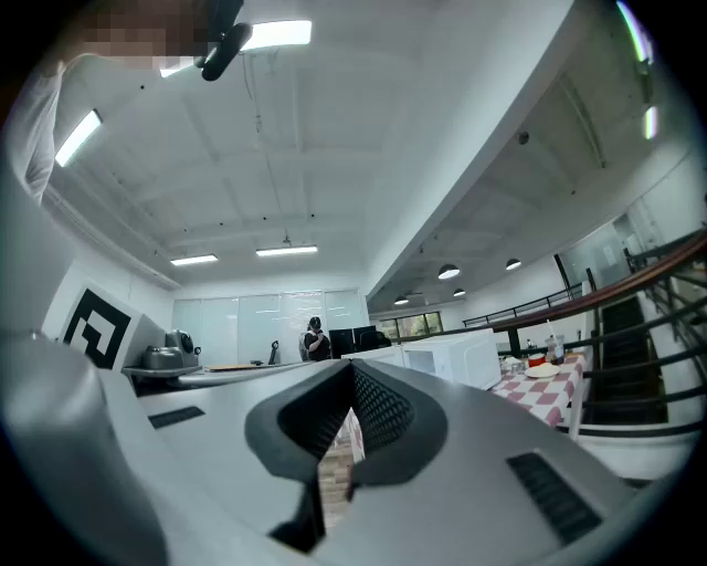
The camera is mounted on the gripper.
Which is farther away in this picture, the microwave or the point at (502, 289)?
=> point at (502, 289)
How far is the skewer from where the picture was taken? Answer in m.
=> Skewer not visible.
